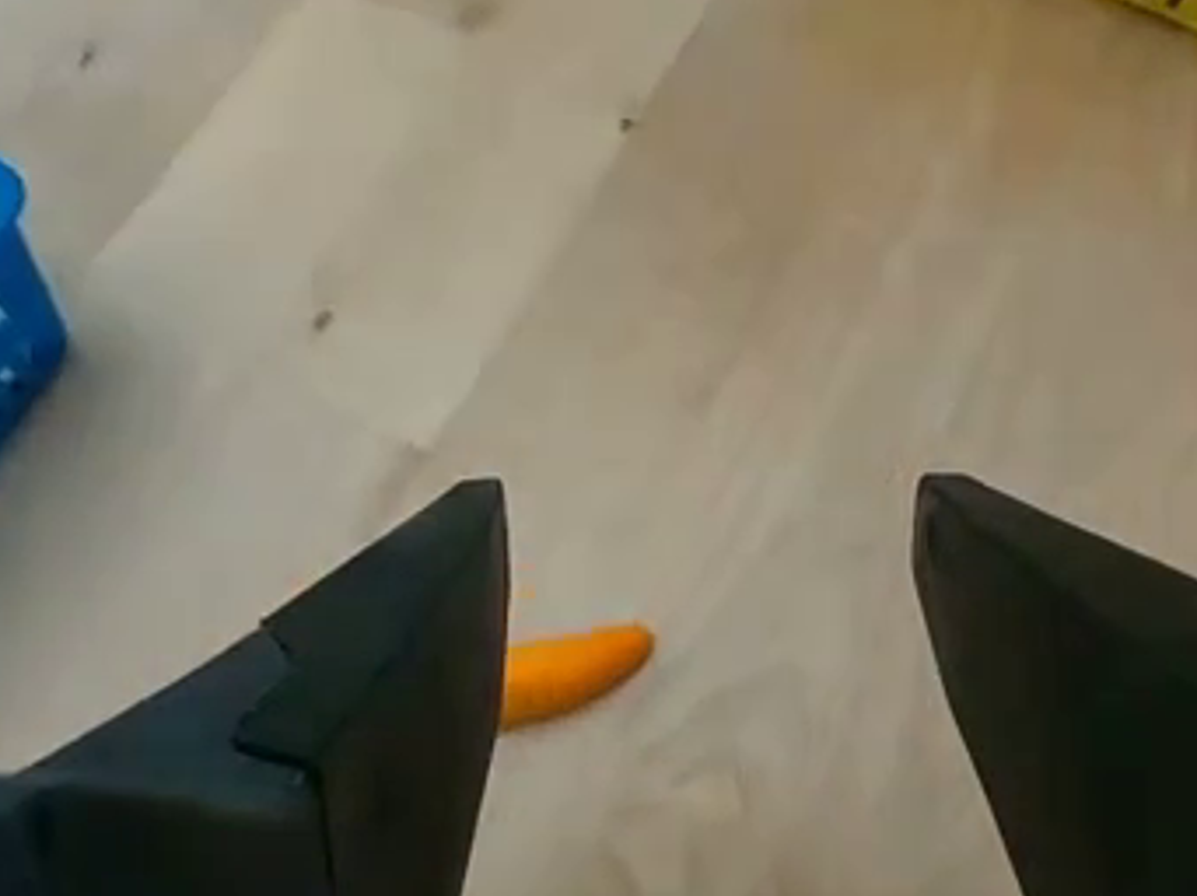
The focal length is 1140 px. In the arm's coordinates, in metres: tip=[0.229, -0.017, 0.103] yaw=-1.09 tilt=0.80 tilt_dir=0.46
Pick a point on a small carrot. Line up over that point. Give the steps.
Small carrot: at (565, 673)
Going straight down, the gripper lands at: (644, 712)
Gap right in the picture ≈ -0.015 m
Gap up in the picture ≈ 0.007 m
Picture right, in the arm's axes = (cos(yaw), sin(yaw)) = (cos(-1.09), sin(-1.09)) = (0.462, -0.887)
Picture up, in the arm's axes = (-sin(yaw), cos(yaw)) = (0.887, 0.462)
Move = gap right * picture right + gap up * picture up = -0.015 * (0.462, -0.887) + 0.007 * (0.887, 0.462) = (-0.001, 0.017) m
Goal = tip + move = (0.229, -0.017) + (-0.001, 0.017) = (0.228, 0.000) m
Distance to move = sqrt((-0.001)^2 + 0.017^2) = 0.017 m
Lined up to begin with (within 0.02 m)? 0.017 < 0.02, so yes
